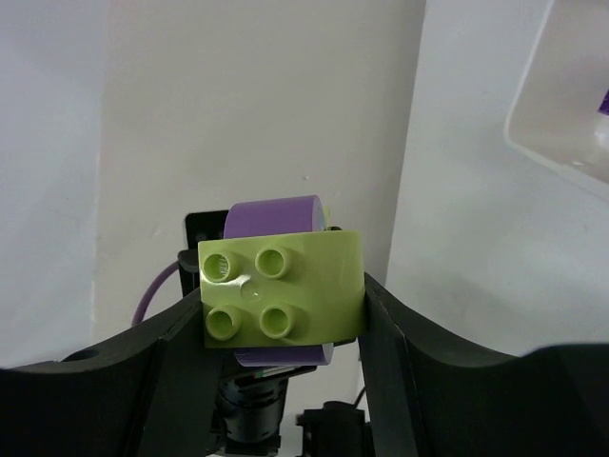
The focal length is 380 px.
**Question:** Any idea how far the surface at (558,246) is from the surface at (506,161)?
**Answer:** 4.2 in

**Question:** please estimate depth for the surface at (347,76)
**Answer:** 27.5 in

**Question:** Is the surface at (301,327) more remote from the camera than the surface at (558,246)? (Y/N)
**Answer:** N

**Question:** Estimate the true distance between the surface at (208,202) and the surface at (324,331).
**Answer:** 25.4 in

